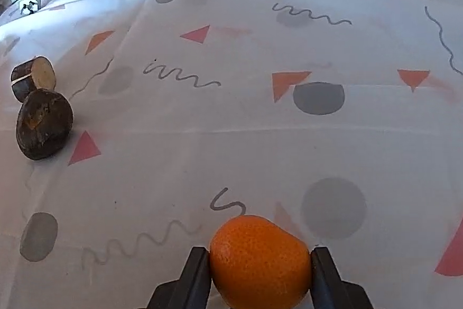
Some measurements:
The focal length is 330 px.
[request] From the camera's view, the space between the dark brown fruit at pixel column 44, row 123 and the orange fruit at pixel column 261, row 269 lies on which side of the orange fruit at pixel column 261, row 269, left or right?
[reply] Left.
[request] To touch the dark brown fruit at pixel column 44, row 123, would the camera have to travel farther than the orange fruit at pixel column 261, row 269 is from it?
[reply] Yes.
[request] A person facing toward the camera: which side of the dark brown fruit at pixel column 44, row 123 is the orange fruit at pixel column 261, row 269 on for them, left or right?
[reply] Left.
